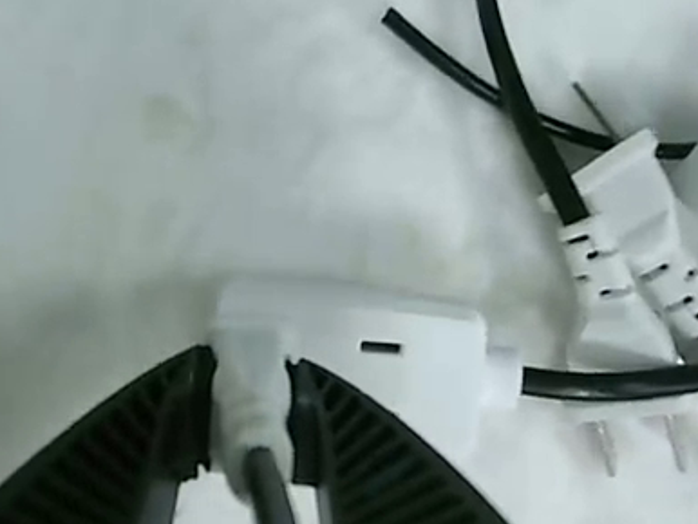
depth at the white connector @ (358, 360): 14.5 cm
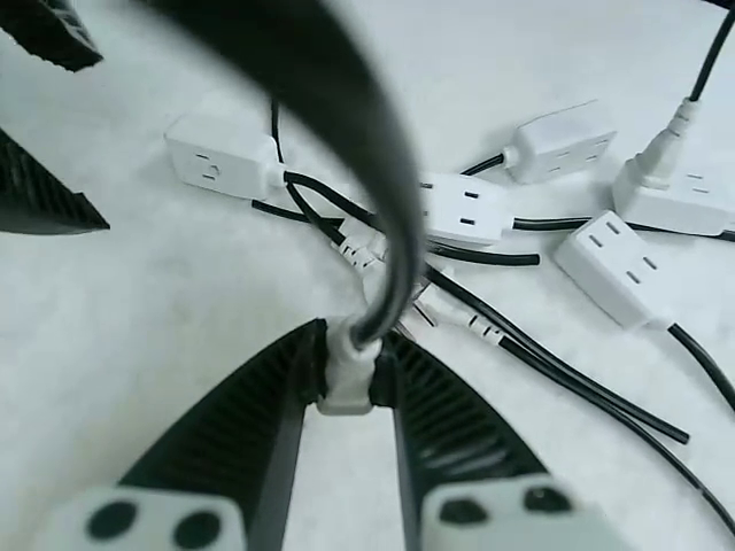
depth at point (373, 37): 30.7 cm
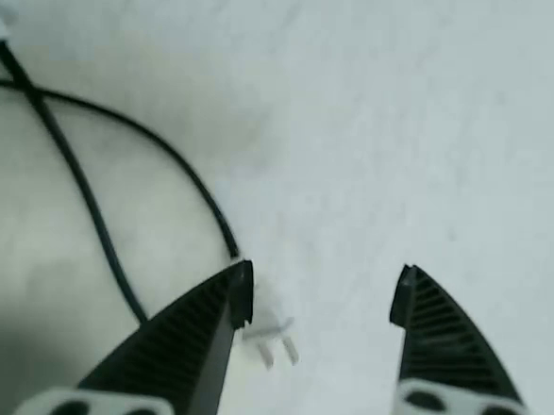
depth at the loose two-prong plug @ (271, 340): 19.8 cm
